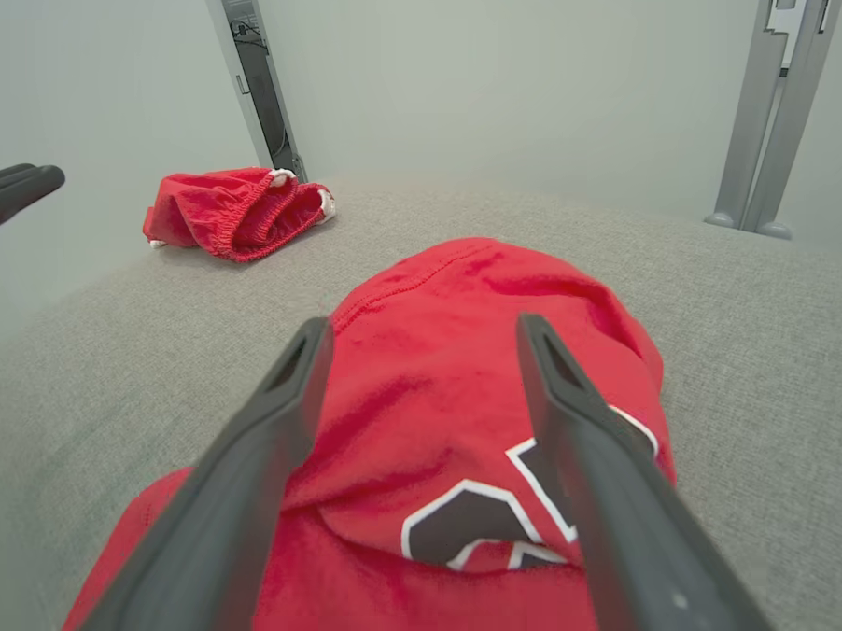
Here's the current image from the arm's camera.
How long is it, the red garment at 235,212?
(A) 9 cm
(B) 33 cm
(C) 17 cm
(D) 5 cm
(C) 17 cm
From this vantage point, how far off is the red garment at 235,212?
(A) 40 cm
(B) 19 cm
(A) 40 cm
